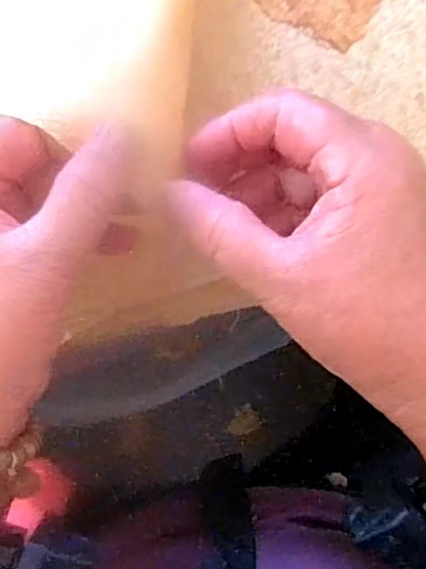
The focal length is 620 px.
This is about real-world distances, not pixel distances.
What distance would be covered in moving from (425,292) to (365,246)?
0.027 metres

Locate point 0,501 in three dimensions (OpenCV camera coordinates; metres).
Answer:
(-0.083, 0.085, 0.230)

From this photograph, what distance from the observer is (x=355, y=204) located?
0.223 meters

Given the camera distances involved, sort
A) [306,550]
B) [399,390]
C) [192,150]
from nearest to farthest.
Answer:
[399,390] < [192,150] < [306,550]

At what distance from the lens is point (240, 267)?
0.760ft

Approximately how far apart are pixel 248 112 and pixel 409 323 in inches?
3.93

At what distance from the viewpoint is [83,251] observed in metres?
0.219

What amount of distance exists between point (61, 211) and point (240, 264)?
6.6 cm

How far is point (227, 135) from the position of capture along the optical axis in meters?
0.253

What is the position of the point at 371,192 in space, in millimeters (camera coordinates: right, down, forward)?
(53, -30, 222)

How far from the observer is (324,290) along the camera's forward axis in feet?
0.739

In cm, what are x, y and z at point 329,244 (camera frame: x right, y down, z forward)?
(4.0, -1.3, 22.4)

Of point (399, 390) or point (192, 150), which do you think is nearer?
point (399, 390)

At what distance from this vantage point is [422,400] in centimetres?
23.1

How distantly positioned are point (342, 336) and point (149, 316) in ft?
0.440

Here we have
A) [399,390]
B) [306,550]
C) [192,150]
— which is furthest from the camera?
[306,550]

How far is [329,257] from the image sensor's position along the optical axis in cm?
22.4

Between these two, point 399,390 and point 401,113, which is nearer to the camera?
point 399,390

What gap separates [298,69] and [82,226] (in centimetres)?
16.4

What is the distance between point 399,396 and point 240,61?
0.184 meters

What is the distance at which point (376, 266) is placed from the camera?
8.70 inches

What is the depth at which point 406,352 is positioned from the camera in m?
0.225
